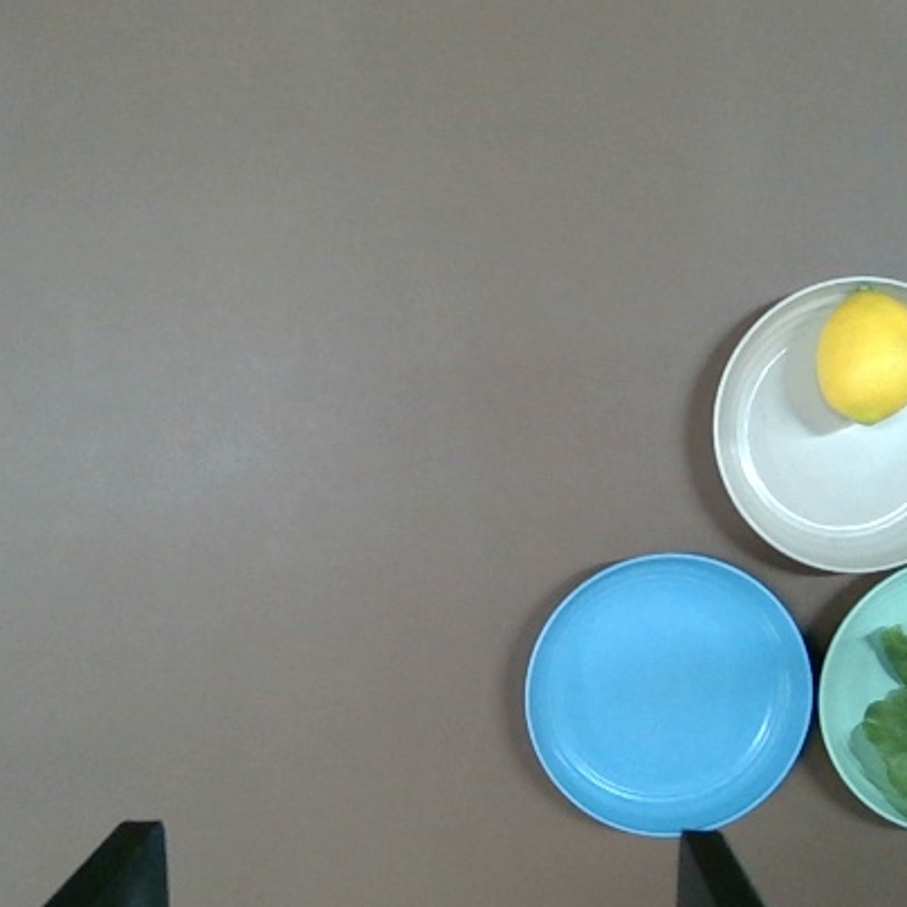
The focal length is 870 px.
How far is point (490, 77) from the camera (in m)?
0.593
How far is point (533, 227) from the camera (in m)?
0.600
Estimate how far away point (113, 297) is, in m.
0.603
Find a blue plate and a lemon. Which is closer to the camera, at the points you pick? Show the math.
Blue plate: at (667, 679), depth ≈ 61.6 cm
Lemon: at (872, 337), depth ≈ 54.4 cm
Depths: 54.4 < 61.6
Answer: lemon
